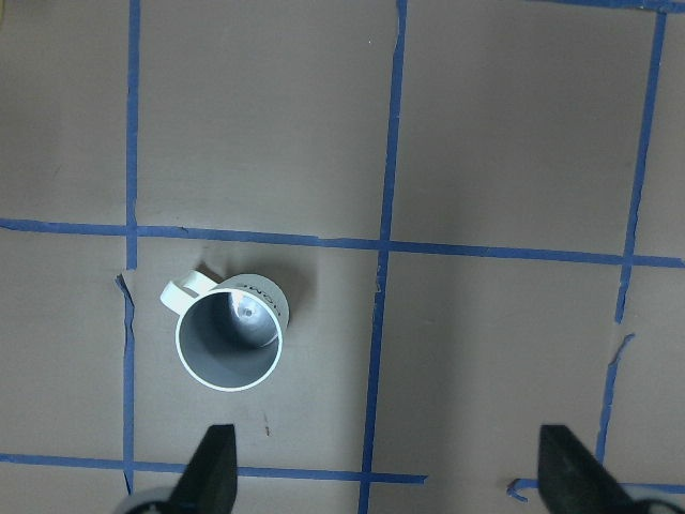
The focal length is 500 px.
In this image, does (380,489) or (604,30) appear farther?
(380,489)

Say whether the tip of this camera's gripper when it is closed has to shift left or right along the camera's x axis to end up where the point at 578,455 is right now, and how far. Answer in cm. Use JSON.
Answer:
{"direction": "right", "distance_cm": 4.6}

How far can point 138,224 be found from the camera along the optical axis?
46.9cm

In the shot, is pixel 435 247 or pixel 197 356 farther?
pixel 435 247

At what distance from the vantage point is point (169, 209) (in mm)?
468

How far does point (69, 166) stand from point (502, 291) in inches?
16.84

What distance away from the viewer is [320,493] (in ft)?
1.668

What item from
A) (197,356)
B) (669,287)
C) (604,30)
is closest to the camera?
(197,356)

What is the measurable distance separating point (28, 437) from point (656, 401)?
24.97 inches

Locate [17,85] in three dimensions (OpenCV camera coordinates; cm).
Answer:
(-29.8, -15.8, 45.0)

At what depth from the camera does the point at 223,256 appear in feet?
1.562

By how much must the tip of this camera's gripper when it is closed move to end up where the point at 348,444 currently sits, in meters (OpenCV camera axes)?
(-0.009, 0.131, 0.342)

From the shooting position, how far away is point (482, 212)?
1.563ft

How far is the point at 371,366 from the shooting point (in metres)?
0.493

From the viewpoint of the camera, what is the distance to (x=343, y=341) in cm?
48.9

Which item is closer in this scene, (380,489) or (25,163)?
(25,163)

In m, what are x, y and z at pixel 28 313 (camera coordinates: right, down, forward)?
(-0.305, 0.052, 0.477)

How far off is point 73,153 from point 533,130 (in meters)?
0.430

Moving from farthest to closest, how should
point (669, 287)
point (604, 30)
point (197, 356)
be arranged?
point (669, 287) > point (604, 30) > point (197, 356)

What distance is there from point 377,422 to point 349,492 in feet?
0.262

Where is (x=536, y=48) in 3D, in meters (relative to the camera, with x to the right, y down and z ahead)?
(0.177, -0.194, 0.458)

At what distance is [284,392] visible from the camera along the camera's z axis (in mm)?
495

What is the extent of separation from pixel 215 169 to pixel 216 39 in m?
0.117

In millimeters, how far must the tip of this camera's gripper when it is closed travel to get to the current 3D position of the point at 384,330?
330

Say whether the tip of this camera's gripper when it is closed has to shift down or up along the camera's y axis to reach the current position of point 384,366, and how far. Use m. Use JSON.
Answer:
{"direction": "down", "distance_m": 0.050}

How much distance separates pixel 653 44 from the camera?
461mm

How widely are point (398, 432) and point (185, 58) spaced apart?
1.352 feet
